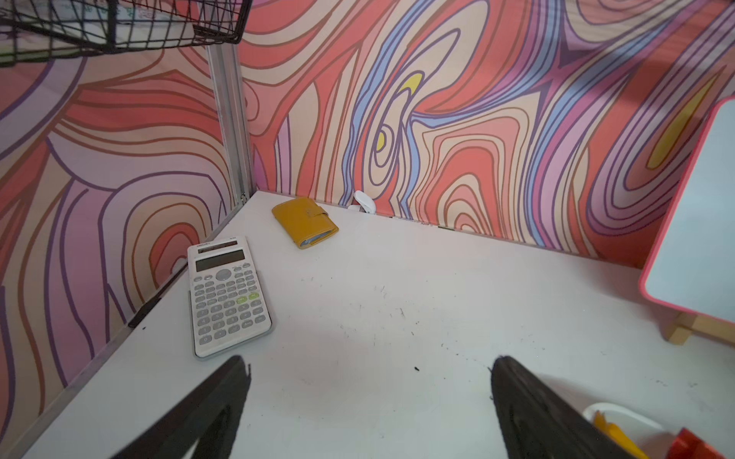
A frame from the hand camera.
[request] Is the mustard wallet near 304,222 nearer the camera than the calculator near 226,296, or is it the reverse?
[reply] The calculator.
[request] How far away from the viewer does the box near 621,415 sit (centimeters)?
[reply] ~29.8 cm.
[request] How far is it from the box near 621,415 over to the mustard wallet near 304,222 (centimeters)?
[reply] ~48.6 cm.
